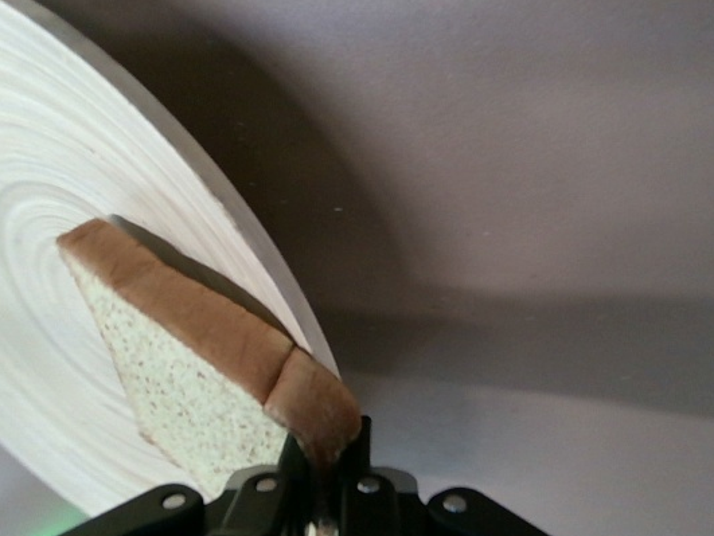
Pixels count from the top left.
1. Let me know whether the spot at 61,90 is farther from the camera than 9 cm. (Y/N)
Y
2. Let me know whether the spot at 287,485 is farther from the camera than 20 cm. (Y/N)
N
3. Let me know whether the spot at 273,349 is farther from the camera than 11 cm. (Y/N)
Y
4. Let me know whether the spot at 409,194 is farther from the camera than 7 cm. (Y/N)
Y
